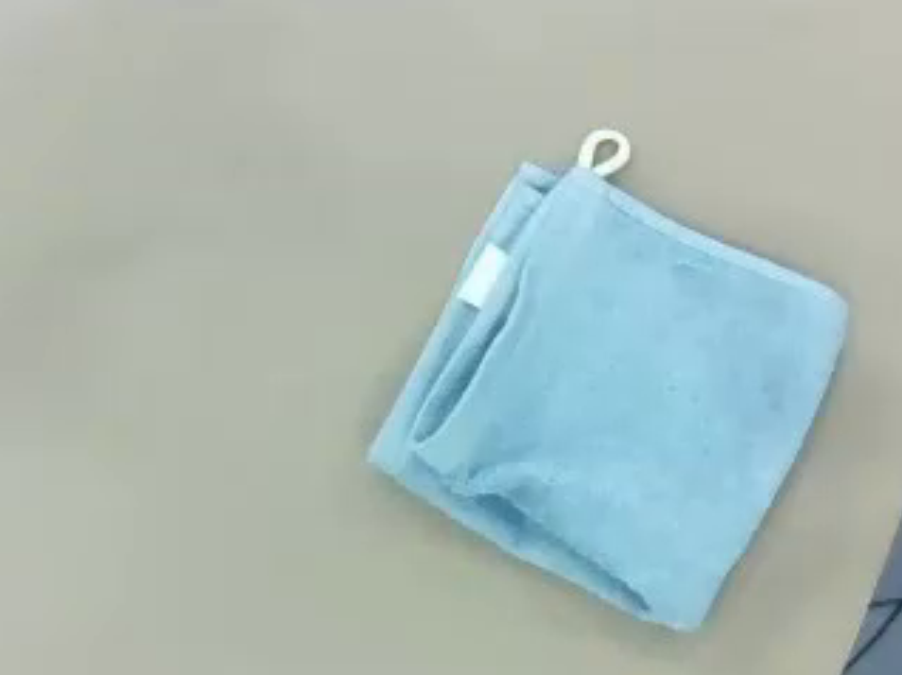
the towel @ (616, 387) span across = 7 inches.
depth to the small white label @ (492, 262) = 20 inches.
